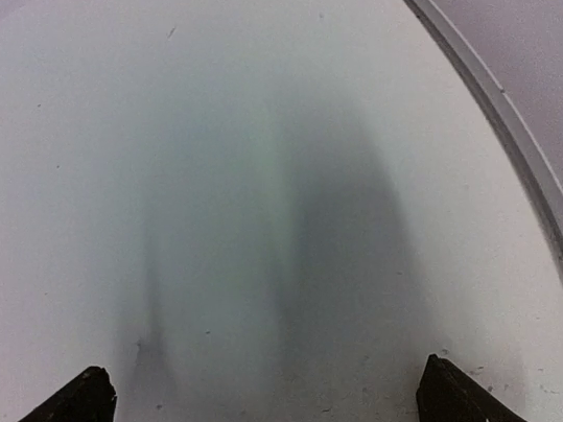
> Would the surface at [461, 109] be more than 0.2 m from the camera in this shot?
no
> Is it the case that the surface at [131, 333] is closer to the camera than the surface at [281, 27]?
yes
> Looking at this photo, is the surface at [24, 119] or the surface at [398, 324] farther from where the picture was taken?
the surface at [24, 119]
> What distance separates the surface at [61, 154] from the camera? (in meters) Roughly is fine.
0.17 m
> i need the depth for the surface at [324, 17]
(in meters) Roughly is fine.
0.18 m
